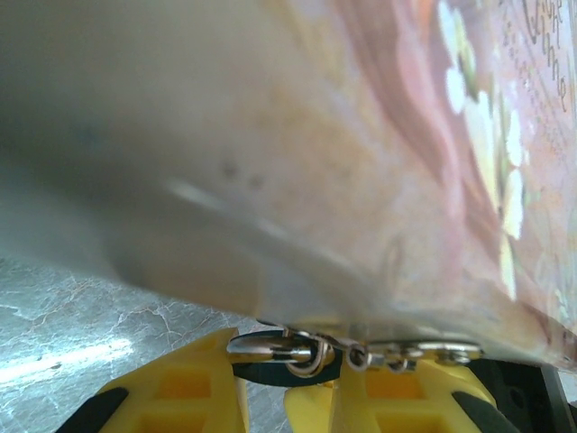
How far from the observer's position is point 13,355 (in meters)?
0.118

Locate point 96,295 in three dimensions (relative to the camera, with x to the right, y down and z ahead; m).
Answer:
(-0.071, 0.030, 0.133)

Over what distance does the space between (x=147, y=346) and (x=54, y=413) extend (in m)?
0.038

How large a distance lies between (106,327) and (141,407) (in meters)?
0.094

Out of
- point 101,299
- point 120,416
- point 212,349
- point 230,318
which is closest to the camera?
point 120,416

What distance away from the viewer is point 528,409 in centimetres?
12.7

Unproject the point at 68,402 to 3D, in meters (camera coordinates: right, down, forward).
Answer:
(-0.082, 0.071, 0.134)

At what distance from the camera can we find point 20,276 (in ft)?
0.377

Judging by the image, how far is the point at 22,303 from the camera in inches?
4.61

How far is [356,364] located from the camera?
0.067 m

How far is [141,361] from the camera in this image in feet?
0.500

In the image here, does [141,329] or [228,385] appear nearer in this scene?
[228,385]

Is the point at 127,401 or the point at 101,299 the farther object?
the point at 101,299

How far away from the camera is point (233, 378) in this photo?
6.7 centimetres

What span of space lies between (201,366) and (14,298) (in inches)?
3.29

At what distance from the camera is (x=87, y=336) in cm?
13.4

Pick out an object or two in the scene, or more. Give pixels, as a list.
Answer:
- padlock (281, 373)
